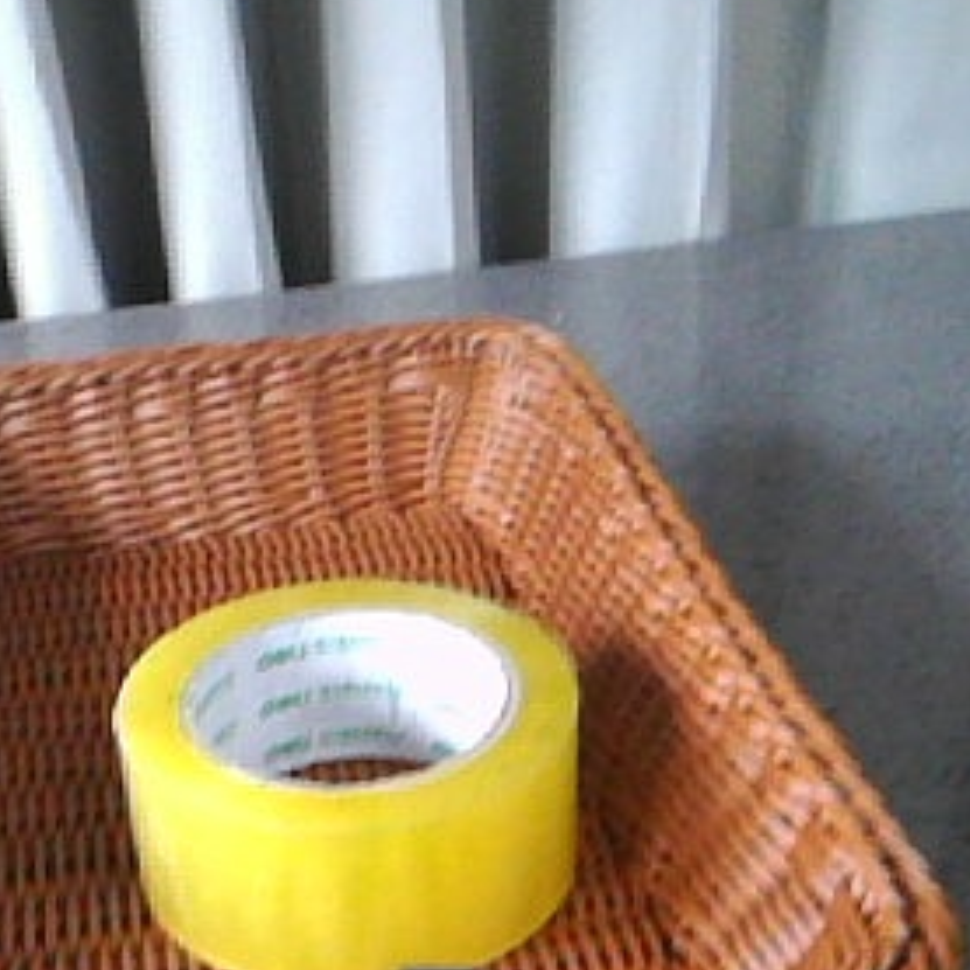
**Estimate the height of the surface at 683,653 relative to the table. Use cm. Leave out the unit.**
4.8

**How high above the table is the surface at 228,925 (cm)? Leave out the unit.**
3.0

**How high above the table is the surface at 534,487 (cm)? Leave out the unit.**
3.1

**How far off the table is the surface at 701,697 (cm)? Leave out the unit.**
4.7

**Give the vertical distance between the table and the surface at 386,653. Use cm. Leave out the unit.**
4.7

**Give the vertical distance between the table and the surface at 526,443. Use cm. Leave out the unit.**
3.7

